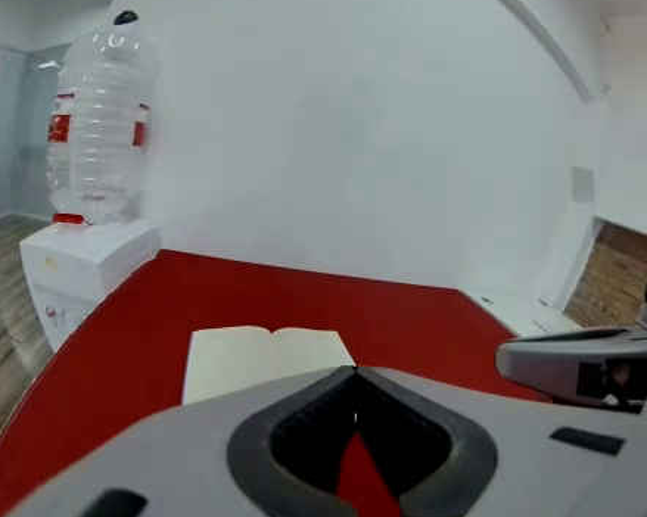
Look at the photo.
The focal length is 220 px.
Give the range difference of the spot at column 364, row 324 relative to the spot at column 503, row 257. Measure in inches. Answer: -14.7 inches
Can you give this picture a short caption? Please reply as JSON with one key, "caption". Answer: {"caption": "Open book on a red tabletop seen from behind a gripper"}
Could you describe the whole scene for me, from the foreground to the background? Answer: A grey and black gripper fills the foreground, reaching over a red surface where an open book with blank-looking pages lies. To the left, a large clear plastic bottle with red and white labels stands upside down on a white box-like stand. Behind it all is a plain white wall, with wood-look flooring visible on the left and a brown patterned area on the right.
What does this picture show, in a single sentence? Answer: It shows a gripper's view of an open, blank-looking book on a red surface, with a big clear plastic bottle on a white stand off to the left.
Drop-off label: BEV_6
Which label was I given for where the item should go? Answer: BEV_6
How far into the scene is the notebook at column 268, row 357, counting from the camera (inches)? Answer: 14.7 inches
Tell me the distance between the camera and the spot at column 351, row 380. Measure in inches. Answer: 3.6 inches
